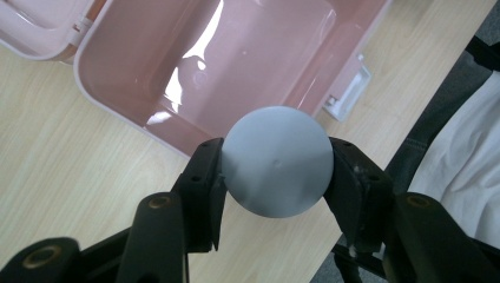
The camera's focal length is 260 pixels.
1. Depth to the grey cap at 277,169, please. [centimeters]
9 cm.
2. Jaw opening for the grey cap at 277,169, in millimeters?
39 mm.
